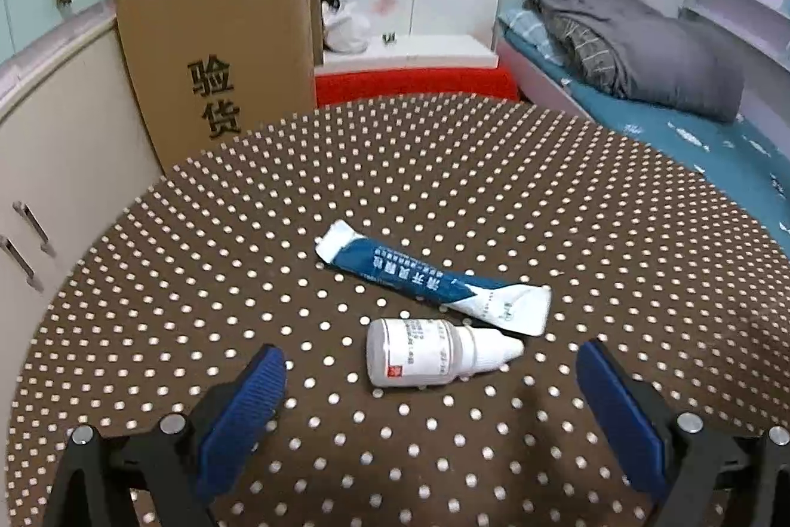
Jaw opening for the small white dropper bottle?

about 2.4 cm

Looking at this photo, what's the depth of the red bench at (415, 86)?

about 119.1 cm

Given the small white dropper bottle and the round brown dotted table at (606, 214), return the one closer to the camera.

the small white dropper bottle

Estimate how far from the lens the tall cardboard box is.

about 61.8 cm

